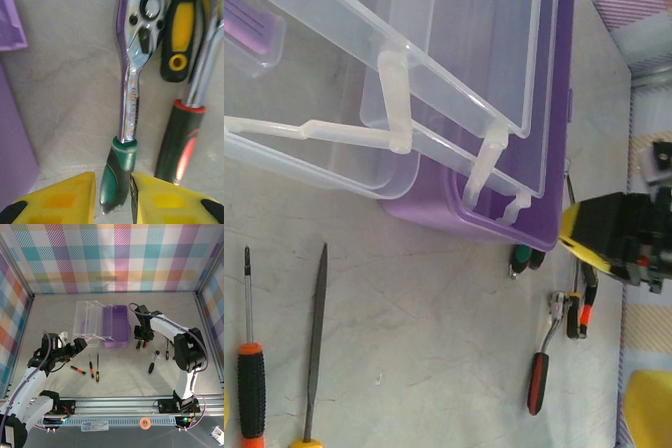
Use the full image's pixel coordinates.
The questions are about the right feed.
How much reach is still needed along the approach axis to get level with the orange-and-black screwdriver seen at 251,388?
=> 0.078 meters.
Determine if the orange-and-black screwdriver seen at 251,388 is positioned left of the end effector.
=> Yes.
